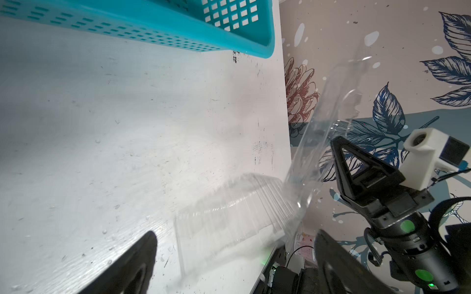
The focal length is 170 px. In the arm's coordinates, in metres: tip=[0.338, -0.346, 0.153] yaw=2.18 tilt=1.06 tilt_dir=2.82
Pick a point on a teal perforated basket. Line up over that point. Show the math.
Teal perforated basket: pixel (200, 26)
Where the gripper would land: (127, 202)
Offset right in the picture: about -0.004 m
Offset up in the picture: about 0.130 m
Picture right, in the arm's axes = (cos(yaw), sin(yaw)) = (cos(2.18), sin(2.18)) = (-0.572, 0.820)
Picture up, in the arm's axes = (-sin(yaw), cos(yaw)) = (-0.820, -0.572)
Move = offset right * picture right + offset up * picture up = -0.004 * (-0.572, 0.820) + 0.130 * (-0.820, -0.572) = (-0.104, -0.078) m
Goal = tip + move = (0.338, -0.346) + (-0.104, -0.078) = (0.234, -0.424) m
Length of the move = sqrt((-0.104)^2 + (-0.078)^2) = 0.130 m
Lined up before moving (within 0.02 m)? 0.130 >= 0.02, so no
